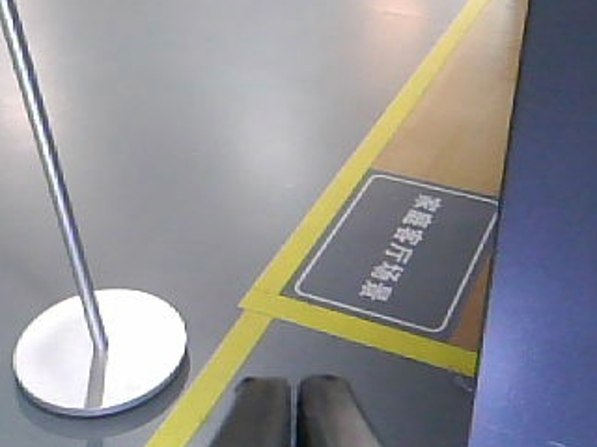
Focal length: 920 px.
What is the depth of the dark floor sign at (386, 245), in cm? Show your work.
Actual size ≈ 28.7 cm
Edges: (331, 230), (472, 269)
Size in pixels = √((472 − 331)² + (269 − 230)²) = 146 px
Distance from the camera = focal length × actual size / size in pixels = 920 × 28.7 / 146 = 180.8 cm
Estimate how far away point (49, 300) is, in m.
1.679
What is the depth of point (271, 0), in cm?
284.8
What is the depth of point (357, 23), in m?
2.697
